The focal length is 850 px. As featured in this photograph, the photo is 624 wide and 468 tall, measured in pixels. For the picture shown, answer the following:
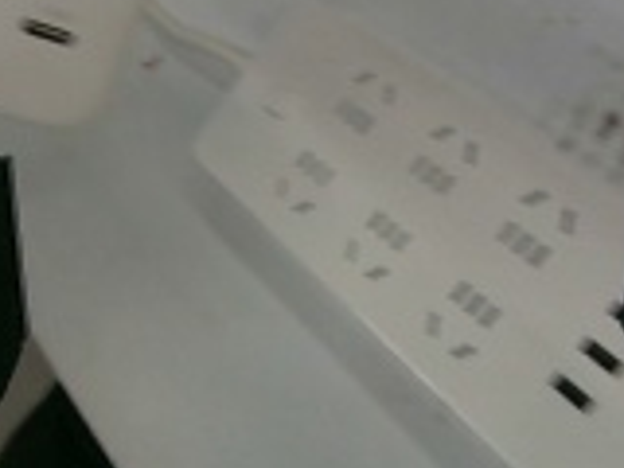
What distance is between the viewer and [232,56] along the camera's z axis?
400 millimetres

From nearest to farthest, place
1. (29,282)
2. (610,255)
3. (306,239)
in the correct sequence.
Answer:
1. (610,255)
2. (306,239)
3. (29,282)

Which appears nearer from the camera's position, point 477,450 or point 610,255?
point 610,255

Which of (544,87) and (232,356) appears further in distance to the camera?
(232,356)

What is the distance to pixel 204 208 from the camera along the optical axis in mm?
392

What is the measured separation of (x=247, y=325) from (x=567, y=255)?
0.14 metres

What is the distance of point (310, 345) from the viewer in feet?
1.14

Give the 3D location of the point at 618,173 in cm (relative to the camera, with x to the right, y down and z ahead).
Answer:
(10.5, -2.2, 30.3)

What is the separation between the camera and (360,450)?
32.8 centimetres

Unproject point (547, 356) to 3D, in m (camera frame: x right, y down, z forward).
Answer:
(0.072, 0.037, 0.272)

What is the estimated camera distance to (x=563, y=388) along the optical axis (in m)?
0.27

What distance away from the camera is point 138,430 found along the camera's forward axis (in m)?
0.38

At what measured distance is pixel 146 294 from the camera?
1.304ft

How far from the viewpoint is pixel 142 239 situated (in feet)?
1.33

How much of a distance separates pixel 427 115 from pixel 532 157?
0.04 meters

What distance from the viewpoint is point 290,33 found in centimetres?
35.3

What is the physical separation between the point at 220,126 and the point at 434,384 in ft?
0.47

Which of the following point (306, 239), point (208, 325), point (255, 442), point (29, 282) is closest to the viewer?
point (306, 239)

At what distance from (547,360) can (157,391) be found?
18.1 centimetres

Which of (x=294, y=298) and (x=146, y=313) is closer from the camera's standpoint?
(x=294, y=298)

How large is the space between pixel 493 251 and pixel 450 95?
0.06m

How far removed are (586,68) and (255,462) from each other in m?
0.20

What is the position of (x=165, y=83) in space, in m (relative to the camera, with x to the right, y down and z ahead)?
(-0.075, -0.077, 0.424)
